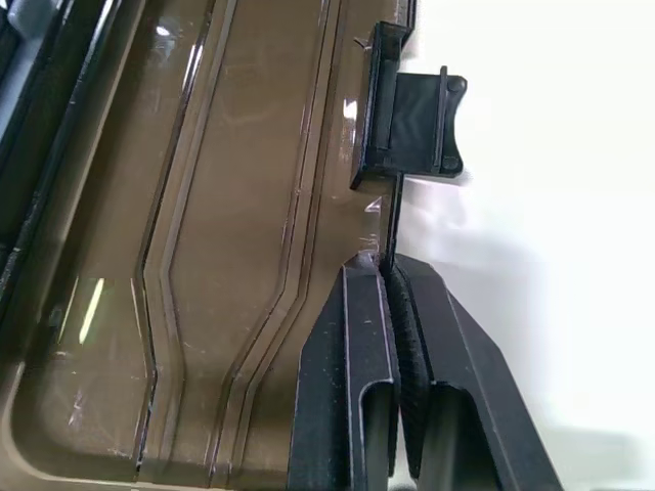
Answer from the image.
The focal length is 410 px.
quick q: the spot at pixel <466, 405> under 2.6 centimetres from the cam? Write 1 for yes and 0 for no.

0

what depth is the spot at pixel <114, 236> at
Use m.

0.100 metres

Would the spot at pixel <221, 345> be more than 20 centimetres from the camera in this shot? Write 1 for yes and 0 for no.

0

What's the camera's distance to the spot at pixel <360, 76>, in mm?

121 millimetres

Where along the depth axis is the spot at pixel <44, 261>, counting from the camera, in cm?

9.4 centimetres

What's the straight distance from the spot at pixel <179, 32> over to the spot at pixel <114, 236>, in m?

0.065 metres

